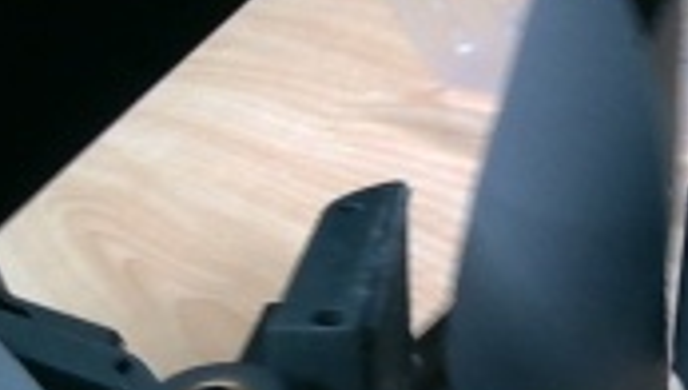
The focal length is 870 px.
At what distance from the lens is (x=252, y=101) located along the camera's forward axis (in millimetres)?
463

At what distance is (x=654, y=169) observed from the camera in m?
0.086

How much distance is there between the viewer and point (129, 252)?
0.420 meters

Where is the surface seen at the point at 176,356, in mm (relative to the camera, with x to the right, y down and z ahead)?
(-63, 62, 344)

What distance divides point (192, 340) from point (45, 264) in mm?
140

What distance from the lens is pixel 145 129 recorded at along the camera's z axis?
1.667 ft

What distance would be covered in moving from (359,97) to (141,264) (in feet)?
0.409

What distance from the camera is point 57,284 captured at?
1.420ft

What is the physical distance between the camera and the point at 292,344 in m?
0.076

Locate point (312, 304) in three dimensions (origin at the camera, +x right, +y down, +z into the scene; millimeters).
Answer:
(-3, 10, 80)

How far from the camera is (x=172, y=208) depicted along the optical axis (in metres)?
0.427

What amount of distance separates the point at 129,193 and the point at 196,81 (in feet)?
0.290

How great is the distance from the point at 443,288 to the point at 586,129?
8.42 inches

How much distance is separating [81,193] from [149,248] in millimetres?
95

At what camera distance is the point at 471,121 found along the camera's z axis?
350mm

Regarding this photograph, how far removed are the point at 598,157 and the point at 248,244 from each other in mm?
295

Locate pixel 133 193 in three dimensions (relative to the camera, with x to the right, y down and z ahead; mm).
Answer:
(-104, -1, 458)

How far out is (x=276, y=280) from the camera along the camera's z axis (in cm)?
34.5
